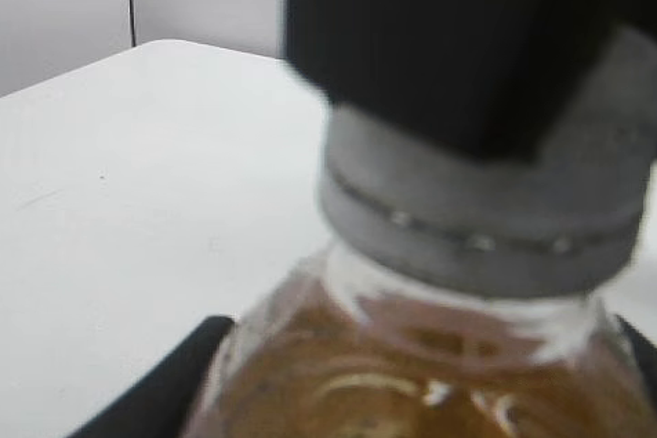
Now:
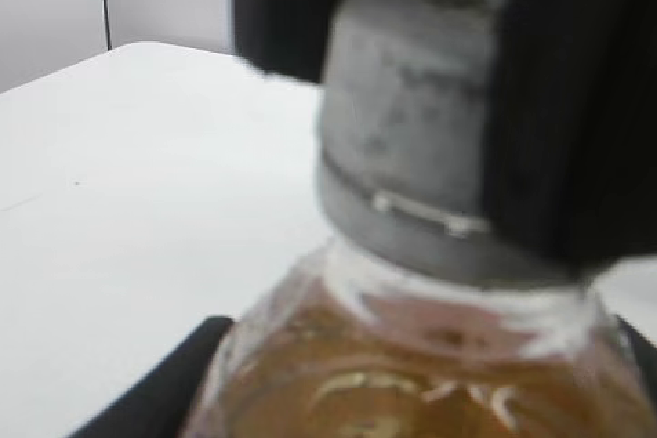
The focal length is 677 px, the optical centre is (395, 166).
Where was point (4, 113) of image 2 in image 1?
[32, 107]
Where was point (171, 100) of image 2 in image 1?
[194, 97]
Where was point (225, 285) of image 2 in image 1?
[244, 280]
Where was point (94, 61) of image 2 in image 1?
[118, 58]
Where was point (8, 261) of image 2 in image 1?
[34, 251]
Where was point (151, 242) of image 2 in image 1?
[172, 236]
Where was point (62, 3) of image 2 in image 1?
[90, 0]
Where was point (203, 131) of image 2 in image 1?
[225, 129]
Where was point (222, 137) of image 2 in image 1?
[244, 134]
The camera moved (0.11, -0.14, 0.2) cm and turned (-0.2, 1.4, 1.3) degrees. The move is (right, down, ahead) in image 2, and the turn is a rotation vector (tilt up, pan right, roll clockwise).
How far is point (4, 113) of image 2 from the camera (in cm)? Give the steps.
Same point in image 1: (32, 107)
Lens distortion: small
Without the rotation = (32, 107) rotated by (0.2, -1.4, -1.3) degrees = (9, 112)
Disparity in x = 9 - 4 = 5 px, too small to triangulate
Estimated depth: about 44.4 cm
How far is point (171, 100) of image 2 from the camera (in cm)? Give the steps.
Same point in image 1: (194, 97)
Lens distortion: small
Without the rotation = (194, 97) rotated by (0.2, -1.4, -1.3) degrees = (174, 99)
Disparity in x = 174 - 171 = 3 px, too small to triangulate
Estimated depth: about 49.2 cm
